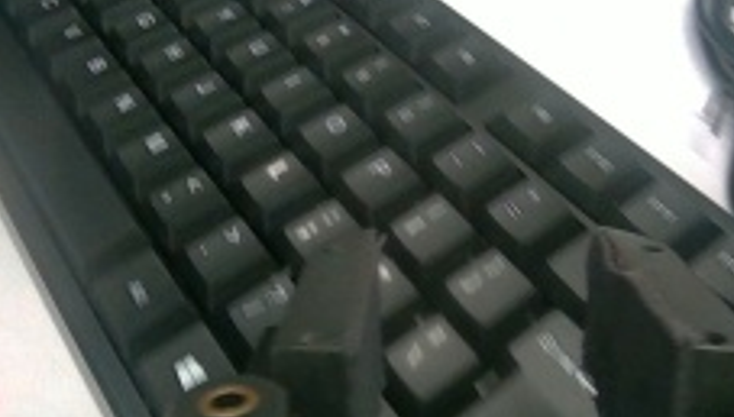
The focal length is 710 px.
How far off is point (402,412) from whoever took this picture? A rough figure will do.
13 centimeters
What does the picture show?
A blurry close-up of a black keyboard on a white surface, with two dark gripper fingers in front of it.
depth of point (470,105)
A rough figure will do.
18 centimeters
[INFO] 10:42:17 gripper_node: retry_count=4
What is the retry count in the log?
4
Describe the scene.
A black keyboard with pale markings on its keys lies diagonally across a white surface. Two dark gripper fingers reach in from the bottom of the view, over the keys. Something dark is partly visible at the upper right edge, and the image is rather blurry.
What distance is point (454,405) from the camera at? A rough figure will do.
13 centimeters
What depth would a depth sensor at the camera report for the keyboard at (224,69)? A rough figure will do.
20 centimeters
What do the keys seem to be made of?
Black plastic
